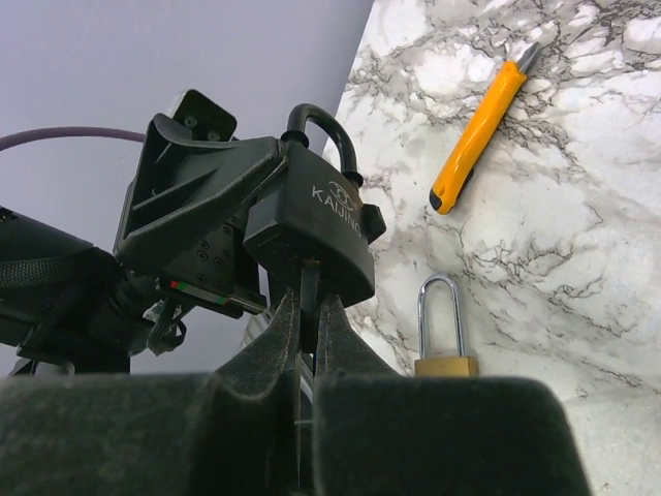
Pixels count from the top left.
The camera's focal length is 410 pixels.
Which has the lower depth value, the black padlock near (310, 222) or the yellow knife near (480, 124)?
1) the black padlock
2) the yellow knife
1
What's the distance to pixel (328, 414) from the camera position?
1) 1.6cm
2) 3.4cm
2
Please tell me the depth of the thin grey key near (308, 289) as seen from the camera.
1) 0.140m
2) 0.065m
1
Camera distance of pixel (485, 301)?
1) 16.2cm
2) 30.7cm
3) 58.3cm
2
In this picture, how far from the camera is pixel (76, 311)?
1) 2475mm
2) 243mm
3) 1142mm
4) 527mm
2
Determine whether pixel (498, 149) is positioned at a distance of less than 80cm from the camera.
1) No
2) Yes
2
